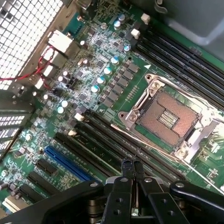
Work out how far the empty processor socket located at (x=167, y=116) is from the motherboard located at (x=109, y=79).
8.3 cm
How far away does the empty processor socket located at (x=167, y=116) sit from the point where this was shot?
21.5 cm
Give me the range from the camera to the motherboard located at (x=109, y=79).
22.6 cm
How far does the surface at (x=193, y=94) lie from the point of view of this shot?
21.1 cm
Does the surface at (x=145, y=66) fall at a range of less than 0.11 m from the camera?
nope
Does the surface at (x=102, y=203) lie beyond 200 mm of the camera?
nope
